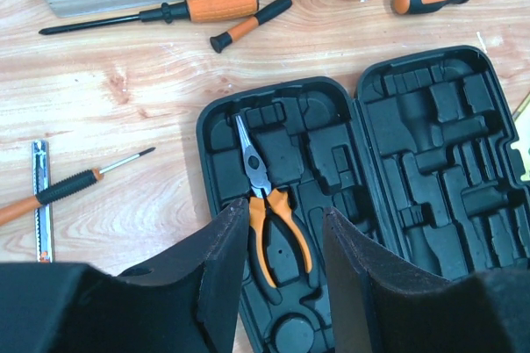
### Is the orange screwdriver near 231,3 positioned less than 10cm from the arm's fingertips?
No.

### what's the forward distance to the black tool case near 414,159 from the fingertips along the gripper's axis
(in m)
0.146

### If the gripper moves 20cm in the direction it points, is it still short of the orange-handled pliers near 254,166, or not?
No.

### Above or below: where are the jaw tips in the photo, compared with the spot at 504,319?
Above.

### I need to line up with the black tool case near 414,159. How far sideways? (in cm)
12.5 right

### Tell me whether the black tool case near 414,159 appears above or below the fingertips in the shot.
Above.

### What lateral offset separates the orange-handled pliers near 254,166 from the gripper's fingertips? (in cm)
2.9 left

